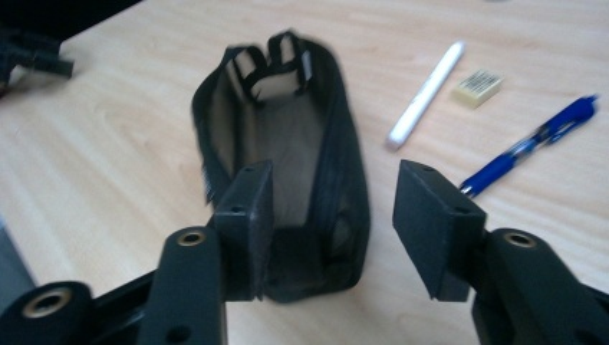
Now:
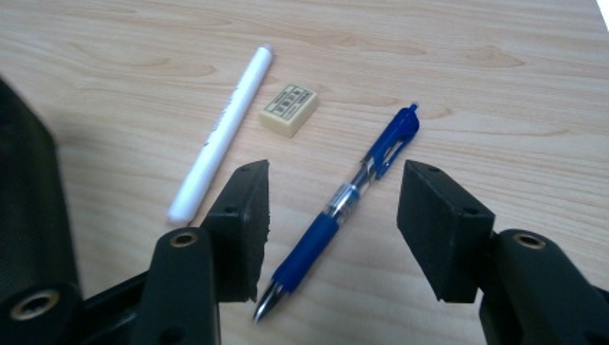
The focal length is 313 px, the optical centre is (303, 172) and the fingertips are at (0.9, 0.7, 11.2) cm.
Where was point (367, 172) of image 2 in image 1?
[541, 137]
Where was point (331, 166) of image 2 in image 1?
[507, 130]
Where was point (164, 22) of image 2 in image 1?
[372, 23]
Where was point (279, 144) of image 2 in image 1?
[465, 111]
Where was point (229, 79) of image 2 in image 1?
[425, 65]
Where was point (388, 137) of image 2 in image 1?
[564, 116]
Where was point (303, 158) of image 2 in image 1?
[485, 123]
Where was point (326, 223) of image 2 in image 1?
[504, 161]
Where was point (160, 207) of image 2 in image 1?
[378, 135]
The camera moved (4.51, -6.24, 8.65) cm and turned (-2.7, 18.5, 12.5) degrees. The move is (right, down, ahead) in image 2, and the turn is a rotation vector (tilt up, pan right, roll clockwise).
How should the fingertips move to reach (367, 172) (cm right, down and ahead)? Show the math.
In image 1: (541, 137)
Lens distortion: small
With the camera's turn undone = (541, 137) rotated by (2.7, -18.5, -12.5) degrees = (399, 95)
Parallax in y = 95 - 172 = -77 px
Pixels from centre = 95 - 172 = -77 px
Depth = (focal length * move down - pixels from centre * move ahead) / parallax = (313 * (-6.24) - (-77) * 8.65) / (-77) = (-1953.12 - (-666.05)) / (-77) = -1287.07 / (-77) = 16.7 cm
Right of the camera = (x - centre x) * depth / focal length = (367 - 303) * 16.7 / 313 = 3.4 cm
Down from the camera = (y - centre y) * depth / focal length = (172 - 172) * 16.7 / 313 = 0.0 cm
Offset = (right, down, depth) - fingertips = (3.4, 0.0, 16.7) - (0.9, 0.7, 11.2) = (2.5, -0.7, 5.5) cm
Between the fingers? no
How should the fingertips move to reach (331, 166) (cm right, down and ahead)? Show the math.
In image 1: (507, 130)
Lens distortion: small
With the camera's turn undone = (507, 130) rotated by (2.7, -18.5, -12.5) degrees = (373, 94)
Parallax in y = 94 - 166 = -72 px
Pixels from centre = 94 - 172 = -78 px
Depth = (focal length * move down - pixels from centre * move ahead) / parallax = (313 * (-6.24) - (-78) * 8.65) / (-72) = (-1953.12 - (-674.7)) / (-72) = -1278.42 / (-72) = 17.8 cm
Right of the camera = (x - centre x) * depth / focal length = (331 - 303) * 17.8 / 313 = 1.6 cm
Down from the camera = (y - centre y) * depth / focal length = (166 - 172) * 17.8 / 313 = -0.3 cm
Offset = (right, down, depth) - fingertips = (1.6, -0.3, 17.8) - (0.9, 0.7, 11.2) = (0.7, -1.0, 6.6) cm
Between the fingers? no
